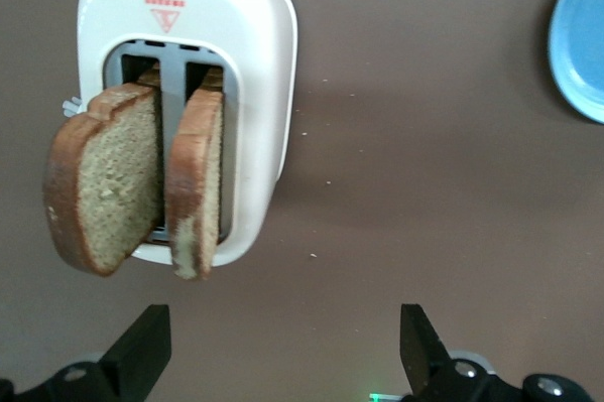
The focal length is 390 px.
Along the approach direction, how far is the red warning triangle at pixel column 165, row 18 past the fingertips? The red warning triangle at pixel column 165, row 18 is 0.082 meters ahead.
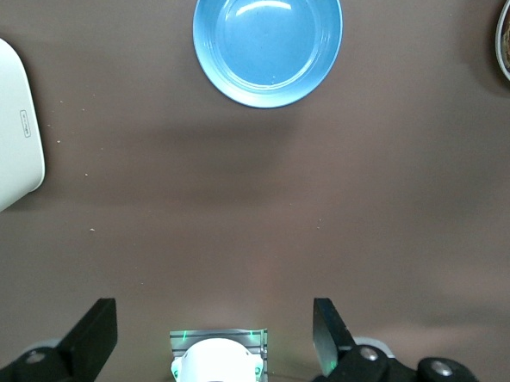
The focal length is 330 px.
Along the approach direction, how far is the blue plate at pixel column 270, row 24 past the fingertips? The blue plate at pixel column 270, row 24 is 0.312 meters ahead.
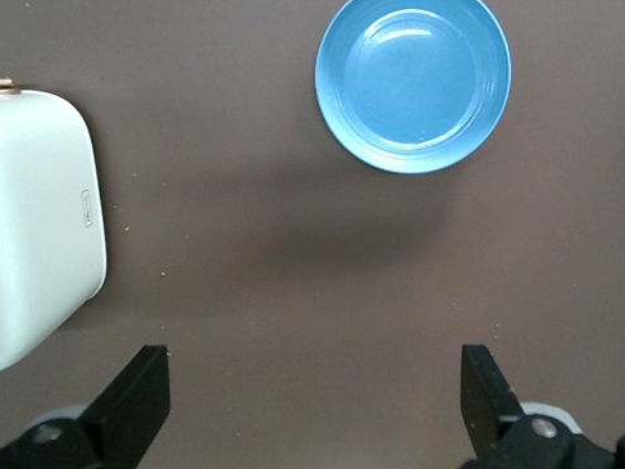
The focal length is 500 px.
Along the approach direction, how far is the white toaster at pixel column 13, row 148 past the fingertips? The white toaster at pixel column 13, row 148 is 0.235 meters ahead.
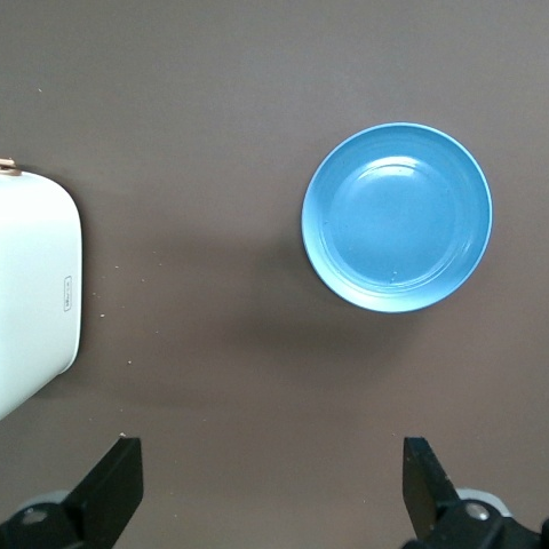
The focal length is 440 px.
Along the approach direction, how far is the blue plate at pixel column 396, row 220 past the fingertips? The blue plate at pixel column 396, row 220 is 0.326 meters ahead.
